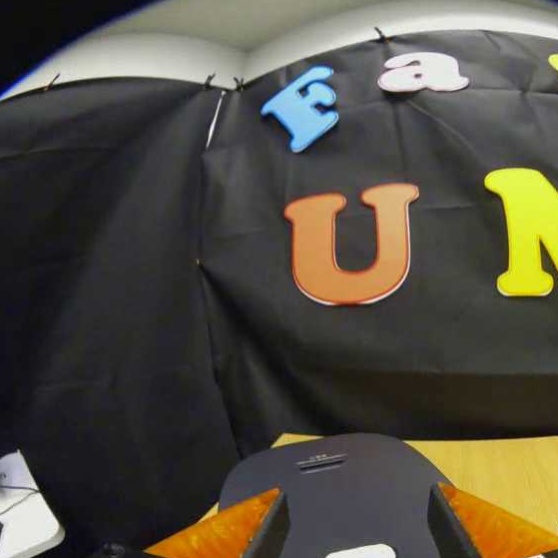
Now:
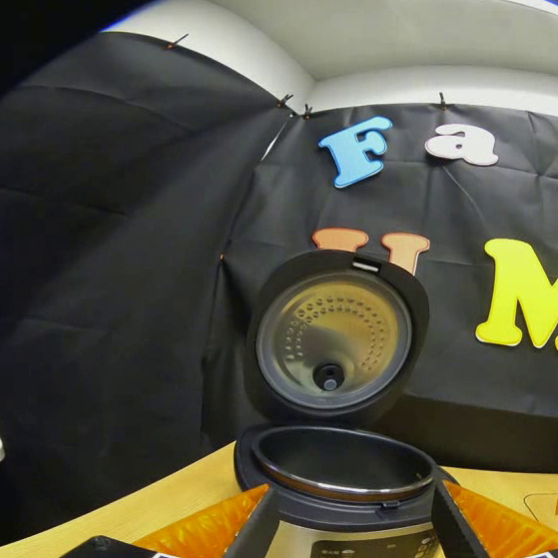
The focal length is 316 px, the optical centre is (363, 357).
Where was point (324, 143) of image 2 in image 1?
[267, 109]
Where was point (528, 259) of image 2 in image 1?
[541, 188]
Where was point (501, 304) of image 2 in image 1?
[521, 247]
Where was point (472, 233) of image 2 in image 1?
[466, 168]
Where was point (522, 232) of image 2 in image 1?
[525, 157]
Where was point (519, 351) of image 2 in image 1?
[553, 301]
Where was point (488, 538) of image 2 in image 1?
on the gripper
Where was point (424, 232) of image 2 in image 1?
[409, 178]
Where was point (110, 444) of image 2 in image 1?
[155, 476]
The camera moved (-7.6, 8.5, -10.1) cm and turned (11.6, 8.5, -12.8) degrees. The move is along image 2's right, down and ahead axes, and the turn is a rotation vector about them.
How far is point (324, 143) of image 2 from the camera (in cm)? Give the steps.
Match in image 1: (267, 109)
Lens distortion: too large to triangulate
Depth by eye ≈ 88.5 cm
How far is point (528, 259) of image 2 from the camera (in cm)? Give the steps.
Match in image 1: (541, 188)
Lens distortion: too large to triangulate
Depth by eye ≈ 67.0 cm
